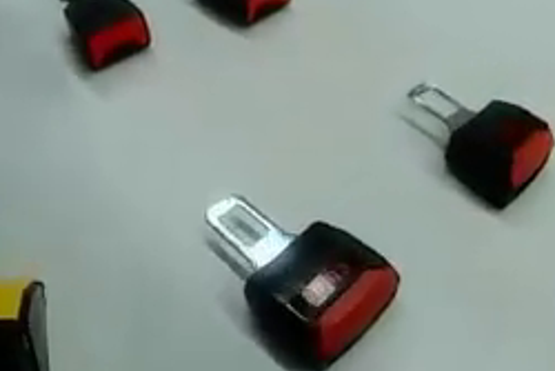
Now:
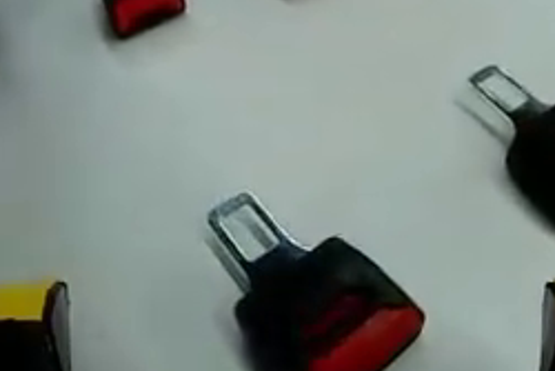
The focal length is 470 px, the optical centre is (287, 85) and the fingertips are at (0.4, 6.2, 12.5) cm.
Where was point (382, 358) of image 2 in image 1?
[371, 315]
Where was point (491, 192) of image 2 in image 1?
[432, 182]
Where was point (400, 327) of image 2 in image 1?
[382, 287]
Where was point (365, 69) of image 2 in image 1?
[316, 91]
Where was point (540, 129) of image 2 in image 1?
[470, 132]
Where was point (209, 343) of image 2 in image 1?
[216, 320]
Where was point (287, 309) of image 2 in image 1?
[285, 284]
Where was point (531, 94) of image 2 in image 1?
[461, 104]
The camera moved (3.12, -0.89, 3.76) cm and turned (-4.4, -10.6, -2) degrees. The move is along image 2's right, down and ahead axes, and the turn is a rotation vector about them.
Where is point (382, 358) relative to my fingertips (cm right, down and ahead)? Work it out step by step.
In image 1: (371, 315)
Lens distortion: too large to triangulate
Estimated depth ≈ 13.1 cm
Right of the camera ≈ 3.1 cm
Down from the camera ≈ 8.8 cm
From the fingertips = (right, down, depth) - fingertips = (3.1, 8.8, 13.1) - (0.4, 6.2, 12.5) = (2.7, 2.6, 0.6) cm
Would closing now pinch that exact spot? no
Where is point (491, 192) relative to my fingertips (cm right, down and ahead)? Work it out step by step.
In image 1: (432, 182)
Lens distortion: too large to triangulate
Estimated depth ≈ 18.4 cm
Right of the camera ≈ 8.7 cm
Down from the camera ≈ 4.5 cm
From the fingertips = (right, down, depth) - fingertips = (8.7, 4.5, 18.4) - (0.4, 6.2, 12.5) = (8.3, -1.7, 5.9) cm
Would closing now pinch that exact spot? no
